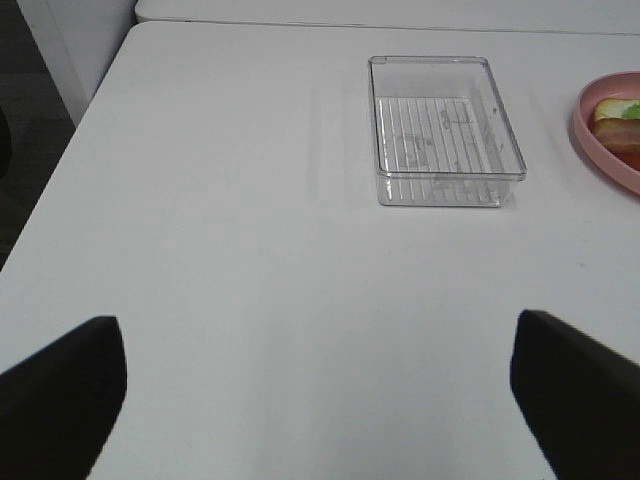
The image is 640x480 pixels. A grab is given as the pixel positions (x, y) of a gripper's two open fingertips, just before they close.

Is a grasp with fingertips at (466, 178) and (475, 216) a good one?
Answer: Yes

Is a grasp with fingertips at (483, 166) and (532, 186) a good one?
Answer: Yes

